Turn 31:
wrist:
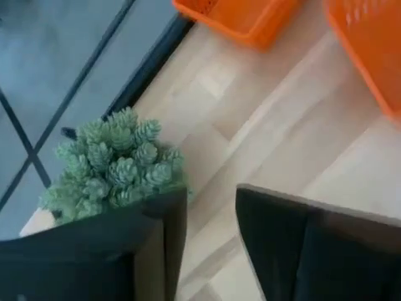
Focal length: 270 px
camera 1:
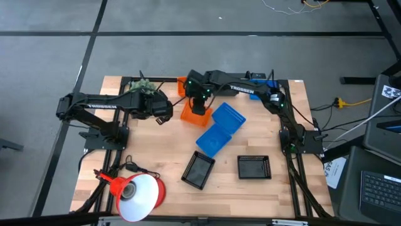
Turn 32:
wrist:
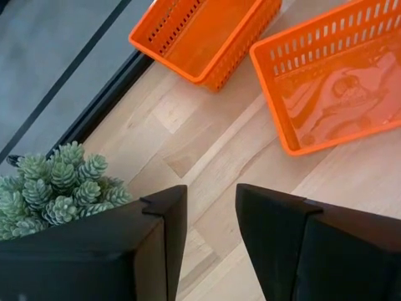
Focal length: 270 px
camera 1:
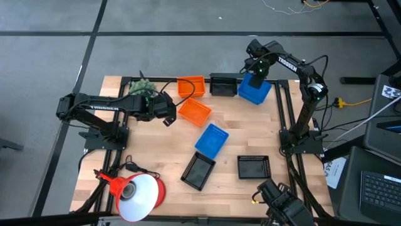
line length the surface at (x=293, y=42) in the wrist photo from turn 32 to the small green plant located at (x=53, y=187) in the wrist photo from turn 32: 0.240 m
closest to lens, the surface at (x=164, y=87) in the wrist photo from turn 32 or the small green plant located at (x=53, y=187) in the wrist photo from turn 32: the small green plant located at (x=53, y=187) in the wrist photo from turn 32
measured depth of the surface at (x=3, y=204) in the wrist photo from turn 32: 0.201 m
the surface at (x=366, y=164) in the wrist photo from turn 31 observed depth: 0.246 m
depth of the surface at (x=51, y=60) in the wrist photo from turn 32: 1.524 m
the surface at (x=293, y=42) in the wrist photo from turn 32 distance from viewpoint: 0.246 m
